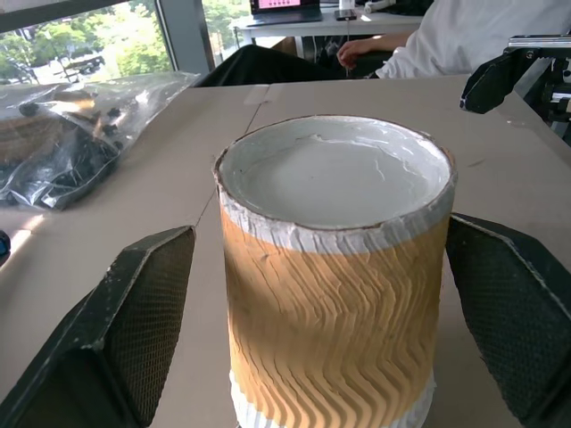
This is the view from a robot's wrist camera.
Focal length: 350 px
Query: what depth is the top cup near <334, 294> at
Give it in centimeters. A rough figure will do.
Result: Maybe 7 cm.
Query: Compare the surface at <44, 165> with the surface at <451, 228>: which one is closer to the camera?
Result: Going with the surface at <451, 228>.
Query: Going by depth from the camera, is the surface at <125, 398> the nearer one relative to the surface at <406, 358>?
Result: Yes
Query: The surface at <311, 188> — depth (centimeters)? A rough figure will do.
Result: The depth is 8 cm.
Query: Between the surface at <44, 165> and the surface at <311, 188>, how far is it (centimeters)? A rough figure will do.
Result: About 40 cm, straight-line.
